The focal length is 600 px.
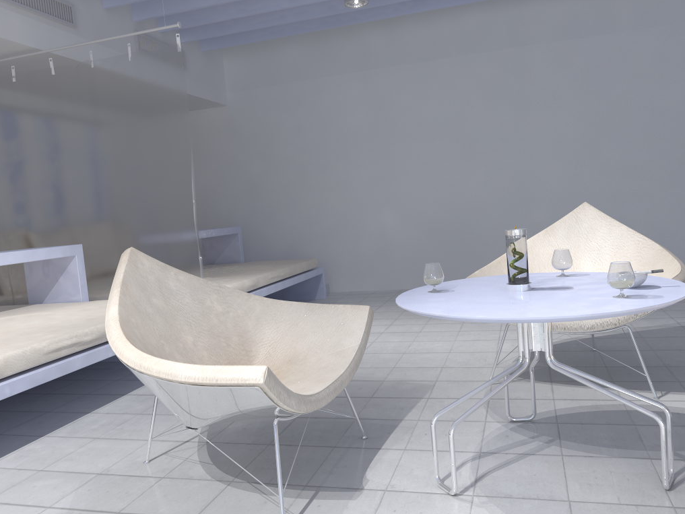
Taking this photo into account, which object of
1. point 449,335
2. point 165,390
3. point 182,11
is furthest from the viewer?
point 182,11

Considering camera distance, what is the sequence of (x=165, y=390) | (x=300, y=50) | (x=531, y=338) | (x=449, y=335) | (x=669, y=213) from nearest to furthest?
1. (x=165, y=390)
2. (x=531, y=338)
3. (x=449, y=335)
4. (x=669, y=213)
5. (x=300, y=50)

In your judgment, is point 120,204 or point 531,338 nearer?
point 531,338

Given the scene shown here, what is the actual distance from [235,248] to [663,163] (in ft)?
12.8

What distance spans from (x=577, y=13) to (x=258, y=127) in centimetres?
315

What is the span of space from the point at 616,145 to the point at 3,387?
4.92m

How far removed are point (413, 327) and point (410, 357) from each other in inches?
30.6

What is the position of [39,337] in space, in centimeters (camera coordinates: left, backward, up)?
(127, -250, -34)

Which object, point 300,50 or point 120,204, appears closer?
point 120,204

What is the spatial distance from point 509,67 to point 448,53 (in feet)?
1.85

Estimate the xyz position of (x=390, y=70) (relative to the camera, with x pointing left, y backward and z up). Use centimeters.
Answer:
(-46, -568, 177)

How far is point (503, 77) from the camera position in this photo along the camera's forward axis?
17.7 feet

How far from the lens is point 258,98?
240 inches

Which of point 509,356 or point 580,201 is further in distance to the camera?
point 580,201

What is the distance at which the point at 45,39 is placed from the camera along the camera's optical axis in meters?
3.84

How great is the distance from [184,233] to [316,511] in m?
2.26

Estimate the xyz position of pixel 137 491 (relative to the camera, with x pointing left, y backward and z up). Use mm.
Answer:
(645, -1875, -736)

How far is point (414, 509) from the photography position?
1.62m

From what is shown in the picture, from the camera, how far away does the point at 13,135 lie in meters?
3.86

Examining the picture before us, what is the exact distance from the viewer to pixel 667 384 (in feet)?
8.03

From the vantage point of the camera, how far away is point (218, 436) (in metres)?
2.29

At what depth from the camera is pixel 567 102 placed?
5.27 metres

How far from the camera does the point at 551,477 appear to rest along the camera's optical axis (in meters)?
1.74
